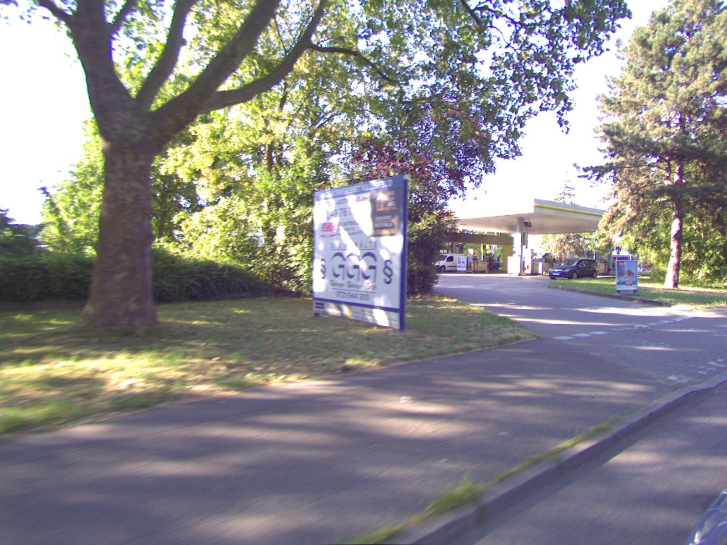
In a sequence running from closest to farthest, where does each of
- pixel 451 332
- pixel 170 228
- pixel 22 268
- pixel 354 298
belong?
1. pixel 451 332
2. pixel 354 298
3. pixel 22 268
4. pixel 170 228

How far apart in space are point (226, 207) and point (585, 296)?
47.7ft

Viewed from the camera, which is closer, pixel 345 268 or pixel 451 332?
pixel 451 332

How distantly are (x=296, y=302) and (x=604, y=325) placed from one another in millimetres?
8383

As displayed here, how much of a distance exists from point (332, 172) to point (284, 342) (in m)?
10.2

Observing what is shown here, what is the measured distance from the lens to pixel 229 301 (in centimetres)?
1403

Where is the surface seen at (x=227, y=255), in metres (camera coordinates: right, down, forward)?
(-4.80, -0.60, 16.07)

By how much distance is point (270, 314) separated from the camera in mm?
11404

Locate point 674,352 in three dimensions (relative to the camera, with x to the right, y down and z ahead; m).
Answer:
(5.45, 1.35, 7.79)

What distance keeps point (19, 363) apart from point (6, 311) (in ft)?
23.2

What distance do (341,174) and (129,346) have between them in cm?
957

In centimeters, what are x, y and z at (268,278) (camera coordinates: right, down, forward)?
(-342, 21, 1637)

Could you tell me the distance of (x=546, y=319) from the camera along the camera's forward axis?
37.5 feet

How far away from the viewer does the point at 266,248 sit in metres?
17.5

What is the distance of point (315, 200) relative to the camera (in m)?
10.8

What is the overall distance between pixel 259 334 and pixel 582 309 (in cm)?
1026

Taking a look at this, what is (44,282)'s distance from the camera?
480 inches

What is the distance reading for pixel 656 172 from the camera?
2707 cm

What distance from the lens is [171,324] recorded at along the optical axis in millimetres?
9074

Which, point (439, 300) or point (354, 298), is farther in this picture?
point (439, 300)

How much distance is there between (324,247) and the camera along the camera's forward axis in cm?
1052

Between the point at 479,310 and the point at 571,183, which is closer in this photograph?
the point at 479,310

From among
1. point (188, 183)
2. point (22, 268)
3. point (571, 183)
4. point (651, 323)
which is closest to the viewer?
point (651, 323)
